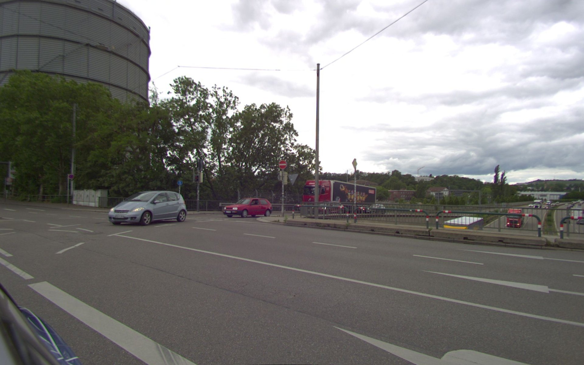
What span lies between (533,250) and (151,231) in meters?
12.3

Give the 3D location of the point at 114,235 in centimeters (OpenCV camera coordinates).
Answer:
(-574, 174, 1009)

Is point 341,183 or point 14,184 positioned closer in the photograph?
point 341,183

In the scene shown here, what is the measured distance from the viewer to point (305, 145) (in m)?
44.0

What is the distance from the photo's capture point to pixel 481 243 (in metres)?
10.1

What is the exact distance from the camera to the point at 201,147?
35293 millimetres

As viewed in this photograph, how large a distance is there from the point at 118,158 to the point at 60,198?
11.6m

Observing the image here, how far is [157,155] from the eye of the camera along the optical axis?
34294 mm

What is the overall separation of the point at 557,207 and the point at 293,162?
3375cm

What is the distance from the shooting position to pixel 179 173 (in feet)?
111

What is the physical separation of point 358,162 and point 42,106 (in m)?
33.5

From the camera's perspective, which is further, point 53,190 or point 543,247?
point 53,190

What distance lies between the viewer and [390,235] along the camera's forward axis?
1193cm

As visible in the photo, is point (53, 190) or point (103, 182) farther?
point (53, 190)

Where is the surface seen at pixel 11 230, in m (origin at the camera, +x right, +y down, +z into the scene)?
(-10.24, 1.75, 11.25)

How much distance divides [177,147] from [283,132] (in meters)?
12.2

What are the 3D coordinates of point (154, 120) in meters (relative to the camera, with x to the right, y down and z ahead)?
(-12.34, -5.52, 28.23)

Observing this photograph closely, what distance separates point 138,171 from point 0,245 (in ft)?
72.7

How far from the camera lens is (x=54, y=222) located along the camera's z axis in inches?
581

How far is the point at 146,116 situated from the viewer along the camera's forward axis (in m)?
29.3

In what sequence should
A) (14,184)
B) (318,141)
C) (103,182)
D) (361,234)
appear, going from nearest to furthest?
1. (361,234)
2. (318,141)
3. (103,182)
4. (14,184)

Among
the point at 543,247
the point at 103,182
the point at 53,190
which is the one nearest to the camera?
the point at 543,247

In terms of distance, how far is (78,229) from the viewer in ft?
37.2
